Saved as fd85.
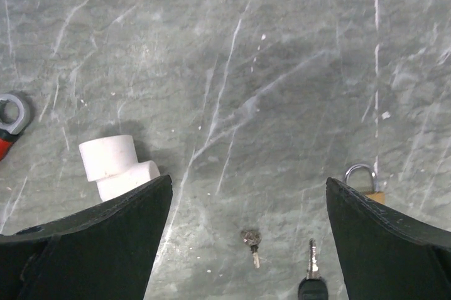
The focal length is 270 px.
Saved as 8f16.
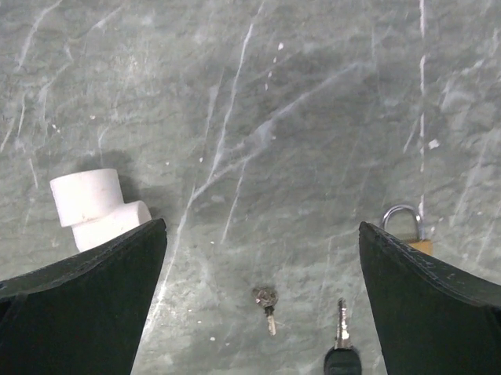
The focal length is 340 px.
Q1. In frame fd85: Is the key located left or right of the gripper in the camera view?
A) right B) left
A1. A)

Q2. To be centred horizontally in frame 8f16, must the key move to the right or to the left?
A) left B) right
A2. A)

